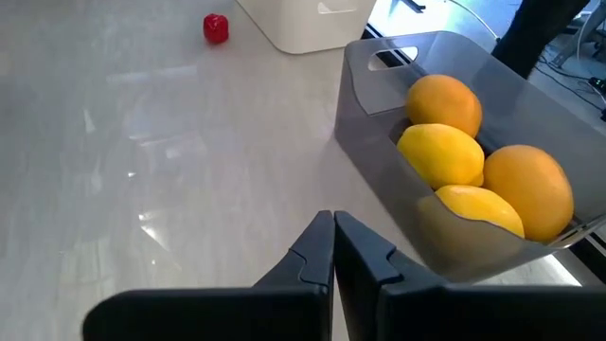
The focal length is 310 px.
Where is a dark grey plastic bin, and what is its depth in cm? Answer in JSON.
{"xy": [468, 249], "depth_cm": 18.6}
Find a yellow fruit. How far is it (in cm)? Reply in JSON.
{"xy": [525, 176], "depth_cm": 21.9}
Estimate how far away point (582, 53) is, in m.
2.55
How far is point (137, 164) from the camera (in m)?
0.24
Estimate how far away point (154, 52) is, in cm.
33.3
